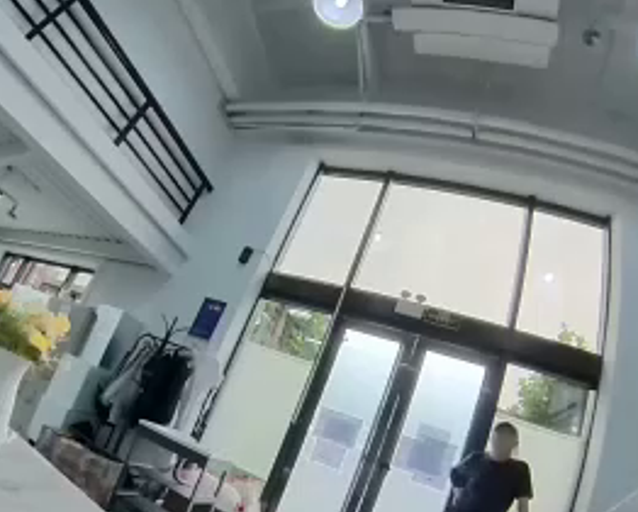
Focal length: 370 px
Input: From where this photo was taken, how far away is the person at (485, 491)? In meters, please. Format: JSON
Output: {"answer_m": 2.02}
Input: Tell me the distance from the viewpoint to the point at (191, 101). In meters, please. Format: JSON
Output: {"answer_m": 4.59}
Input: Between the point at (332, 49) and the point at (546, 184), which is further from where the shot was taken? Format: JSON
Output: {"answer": "point at (332, 49)"}
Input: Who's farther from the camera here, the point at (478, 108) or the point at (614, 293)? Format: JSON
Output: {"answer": "point at (478, 108)"}
